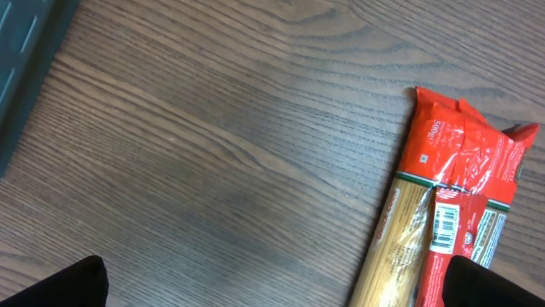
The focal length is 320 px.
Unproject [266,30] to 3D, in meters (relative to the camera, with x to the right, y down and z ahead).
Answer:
(-0.005, -0.097, 0.253)

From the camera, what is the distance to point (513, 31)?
253mm

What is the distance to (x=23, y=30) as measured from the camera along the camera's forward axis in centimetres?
19.8

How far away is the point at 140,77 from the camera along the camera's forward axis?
0.254 m

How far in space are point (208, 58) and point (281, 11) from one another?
6.8 cm

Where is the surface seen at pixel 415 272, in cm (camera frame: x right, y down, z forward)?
(10.2, 8.4, 22.4)

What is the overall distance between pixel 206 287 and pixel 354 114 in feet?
0.601

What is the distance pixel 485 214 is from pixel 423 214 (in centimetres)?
4.3

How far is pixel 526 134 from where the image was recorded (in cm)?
23.4

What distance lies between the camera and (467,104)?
0.246 meters

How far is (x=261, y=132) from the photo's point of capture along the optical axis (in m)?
0.254

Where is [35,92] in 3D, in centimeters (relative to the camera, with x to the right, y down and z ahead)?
(-18.6, -4.8, 24.8)

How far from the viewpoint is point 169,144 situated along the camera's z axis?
25.4 centimetres

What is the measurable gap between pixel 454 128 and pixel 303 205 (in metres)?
0.122

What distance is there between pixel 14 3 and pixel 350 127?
232mm

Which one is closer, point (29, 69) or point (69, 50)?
point (29, 69)

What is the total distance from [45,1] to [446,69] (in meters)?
0.290

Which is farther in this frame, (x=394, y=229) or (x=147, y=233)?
(x=147, y=233)

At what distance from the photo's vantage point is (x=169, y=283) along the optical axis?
0.256 m

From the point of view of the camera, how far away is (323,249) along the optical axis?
0.255 meters
